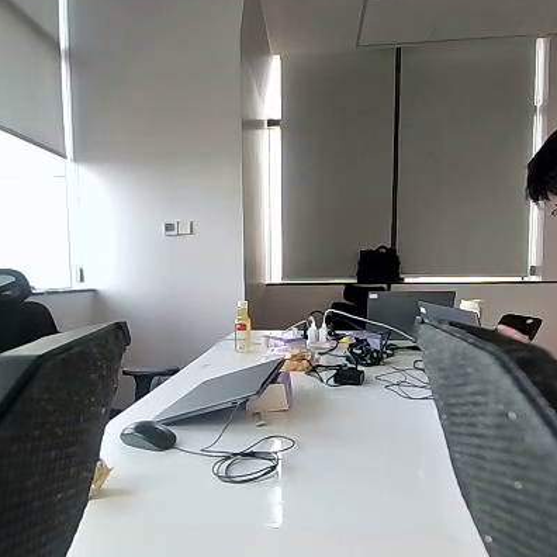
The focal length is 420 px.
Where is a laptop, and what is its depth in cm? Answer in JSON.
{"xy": [208, 398], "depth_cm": 89.7}
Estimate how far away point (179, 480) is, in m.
0.629
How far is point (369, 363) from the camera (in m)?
1.347
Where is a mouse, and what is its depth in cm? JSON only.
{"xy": [152, 436], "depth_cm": 73.5}
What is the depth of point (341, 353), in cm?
147.6
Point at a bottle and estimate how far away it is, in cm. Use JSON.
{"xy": [242, 321], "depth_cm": 154.7}
